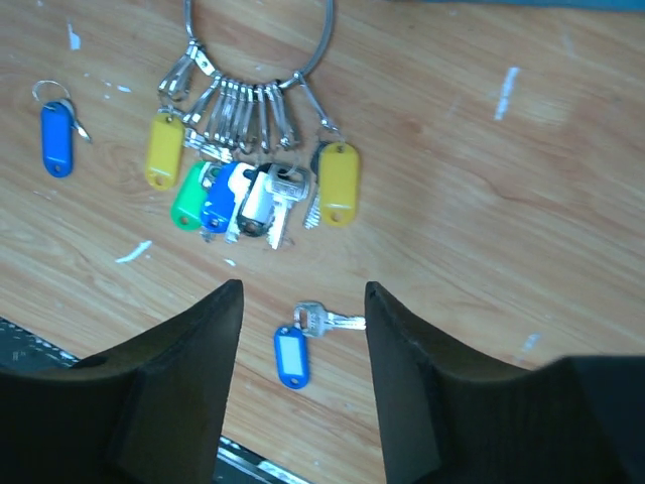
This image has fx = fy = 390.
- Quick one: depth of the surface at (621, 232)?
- I'd estimate 20.6 centimeters.
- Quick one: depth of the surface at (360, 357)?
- I'd estimate 25.8 centimeters.
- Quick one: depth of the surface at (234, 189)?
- I'd estimate 23.7 centimeters.
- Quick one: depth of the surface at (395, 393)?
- I'd estimate 8.6 centimeters.
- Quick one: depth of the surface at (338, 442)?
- I'd estimate 28.1 centimeters.
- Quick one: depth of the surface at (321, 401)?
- I'd estimate 27.4 centimeters.
